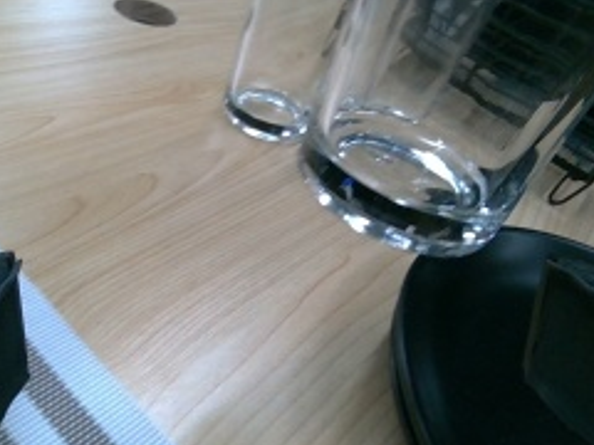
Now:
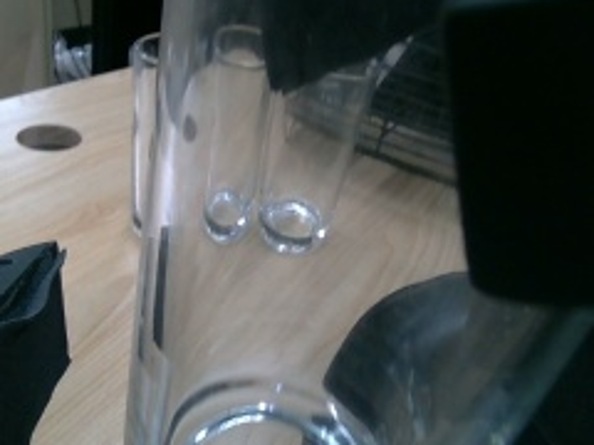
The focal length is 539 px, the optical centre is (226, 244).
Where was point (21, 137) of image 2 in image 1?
[118, 5]
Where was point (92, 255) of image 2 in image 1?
[184, 125]
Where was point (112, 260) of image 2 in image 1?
[202, 134]
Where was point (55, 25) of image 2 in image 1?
out of view
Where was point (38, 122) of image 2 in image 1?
out of view
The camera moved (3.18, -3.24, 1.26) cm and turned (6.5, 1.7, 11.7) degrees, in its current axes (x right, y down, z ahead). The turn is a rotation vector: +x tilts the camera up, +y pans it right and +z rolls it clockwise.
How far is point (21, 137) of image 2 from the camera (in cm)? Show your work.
Same point in image 1: (118, 5)
Lens distortion: small
Without the rotation = (118, 5) rotated by (-6.5, -1.7, -11.7) degrees = (67, 100)
Shift in x = 67 - 21 = 46 px
Pixels from centre = 67 - 226 = -159 px
Depth = (focal length * move right - pixels from centre * move ahead) / shift = (539 * 3.18 - (-159) * 1.26) / 46 = (1714.02 - (-200.34)) / 46 = 1914.36 / 46 = 41.6 cm
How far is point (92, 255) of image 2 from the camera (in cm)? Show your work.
Same point in image 1: (184, 125)
Lens distortion: small
Without the rotation = (184, 125) rotated by (-6.5, -1.7, -11.7) degrees = (152, 199)
Shift in x = 152 - 92 = 60 px
Pixels from centre = 152 - 226 = -74 px
Depth = (focal length * move right - pixels from centre * move ahead) / shift = (539 * 3.18 - (-74) * 1.26) / 60 = (1714.02 - (-93.24)) / 60 = 1807.26 / 60 = 30.1 cm
